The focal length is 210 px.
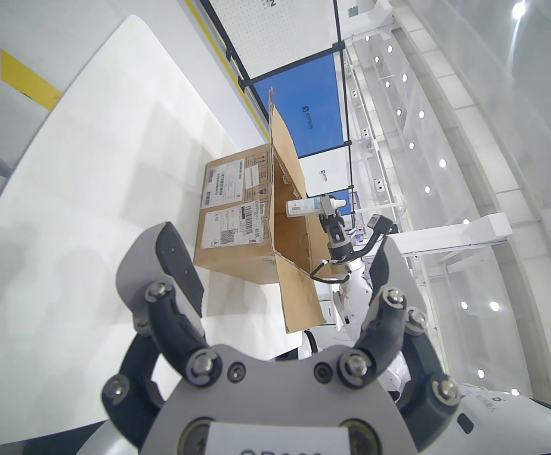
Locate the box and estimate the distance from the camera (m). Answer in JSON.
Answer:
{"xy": [232, 216], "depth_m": 0.385}

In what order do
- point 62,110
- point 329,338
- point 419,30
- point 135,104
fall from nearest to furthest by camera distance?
point 62,110 < point 135,104 < point 329,338 < point 419,30

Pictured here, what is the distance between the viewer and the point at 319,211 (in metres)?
0.482

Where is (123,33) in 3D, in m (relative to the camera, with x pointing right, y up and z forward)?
(-0.253, 0.313, 0.301)

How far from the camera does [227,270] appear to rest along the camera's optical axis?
1.441 ft

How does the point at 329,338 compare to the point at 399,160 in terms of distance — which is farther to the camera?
the point at 399,160

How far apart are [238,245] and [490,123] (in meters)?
6.523

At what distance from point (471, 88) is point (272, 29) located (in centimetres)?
528.3

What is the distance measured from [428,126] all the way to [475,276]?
13.803 ft

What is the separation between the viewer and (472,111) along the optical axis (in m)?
4.523

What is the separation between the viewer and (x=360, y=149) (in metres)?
6.219

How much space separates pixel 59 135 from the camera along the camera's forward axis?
213 millimetres

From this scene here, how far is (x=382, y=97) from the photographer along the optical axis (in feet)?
21.483

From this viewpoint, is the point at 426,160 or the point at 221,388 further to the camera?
the point at 426,160

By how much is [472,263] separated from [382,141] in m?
4.362

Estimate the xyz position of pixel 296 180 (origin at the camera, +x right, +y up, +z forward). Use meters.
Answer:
(0.048, 0.136, 0.593)

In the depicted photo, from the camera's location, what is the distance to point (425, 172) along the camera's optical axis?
594.1 cm

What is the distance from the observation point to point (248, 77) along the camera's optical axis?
2235 mm
